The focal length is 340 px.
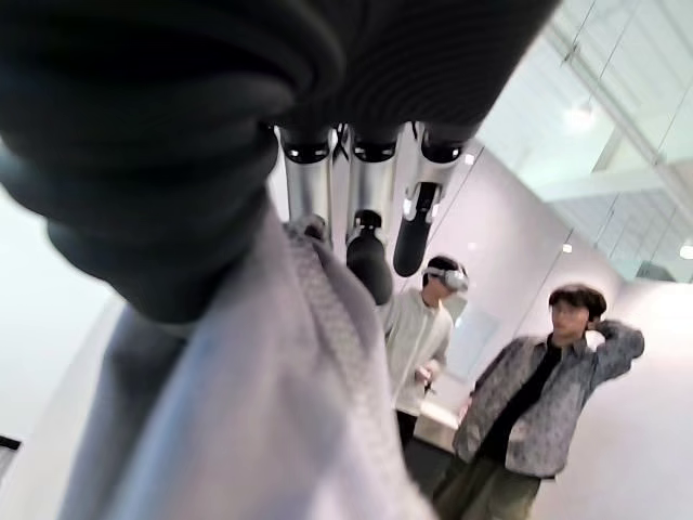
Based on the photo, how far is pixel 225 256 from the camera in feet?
0.23

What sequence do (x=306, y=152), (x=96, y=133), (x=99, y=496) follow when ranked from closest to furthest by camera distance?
1. (x=96, y=133)
2. (x=99, y=496)
3. (x=306, y=152)

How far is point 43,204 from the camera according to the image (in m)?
0.06

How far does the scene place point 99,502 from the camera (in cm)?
7.3

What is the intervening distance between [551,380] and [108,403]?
4.991 feet

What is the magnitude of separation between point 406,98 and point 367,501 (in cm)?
9.3

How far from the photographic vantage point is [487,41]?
64 mm

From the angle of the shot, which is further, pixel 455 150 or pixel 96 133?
pixel 455 150

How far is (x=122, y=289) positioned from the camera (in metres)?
0.07

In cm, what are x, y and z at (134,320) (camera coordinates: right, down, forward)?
(-4.7, 1.0, 8.3)

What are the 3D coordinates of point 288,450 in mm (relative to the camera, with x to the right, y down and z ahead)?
(-10, 41, 83)

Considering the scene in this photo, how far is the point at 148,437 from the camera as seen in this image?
68 mm

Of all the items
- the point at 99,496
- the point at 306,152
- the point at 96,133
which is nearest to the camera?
the point at 96,133

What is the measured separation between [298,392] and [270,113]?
57 mm

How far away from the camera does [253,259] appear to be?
3.00 inches

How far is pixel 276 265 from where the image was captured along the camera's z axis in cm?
7.9

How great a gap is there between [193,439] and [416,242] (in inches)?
5.02

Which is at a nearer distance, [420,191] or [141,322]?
[141,322]

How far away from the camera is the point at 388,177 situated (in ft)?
0.40

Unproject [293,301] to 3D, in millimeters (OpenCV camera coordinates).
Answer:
(-8, 5, 79)

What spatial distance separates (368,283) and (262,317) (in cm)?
6.4

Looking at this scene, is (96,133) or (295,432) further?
(295,432)

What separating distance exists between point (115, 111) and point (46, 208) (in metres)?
0.02
